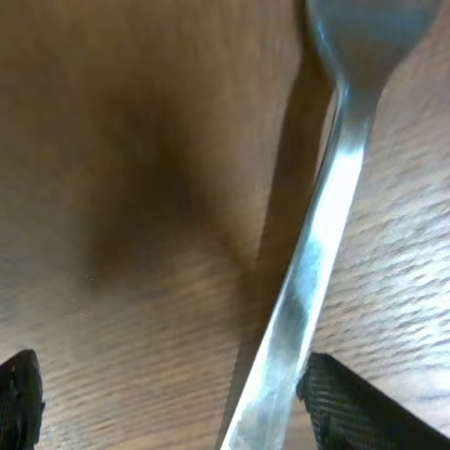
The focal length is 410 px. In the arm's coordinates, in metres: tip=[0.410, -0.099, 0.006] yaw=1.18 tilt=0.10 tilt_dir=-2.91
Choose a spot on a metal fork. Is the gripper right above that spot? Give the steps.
Metal fork: at (368, 31)
Going straight down, the gripper lands at: (174, 336)
Offset right in the picture ≈ 0.038 m
Offset up in the picture ≈ 0.074 m
Picture right, in the arm's axes = (cos(yaw), sin(yaw)) = (cos(1.18), sin(1.18)) = (0.381, 0.925)
Picture up, in the arm's axes = (-sin(yaw), cos(yaw)) = (-0.925, 0.381)
Move = offset right * picture right + offset up * picture up = 0.038 * (0.381, 0.925) + 0.074 * (-0.925, 0.381) = (-0.054, 0.063) m
Target = tip + move = (0.410, -0.099) + (-0.054, 0.063) = (0.356, -0.036) m
Distance to move = sqrt((-0.054)^2 + 0.063^2) = 0.083 m
Lined up (within 0.02 m)? 0.083 >= 0.02, so no
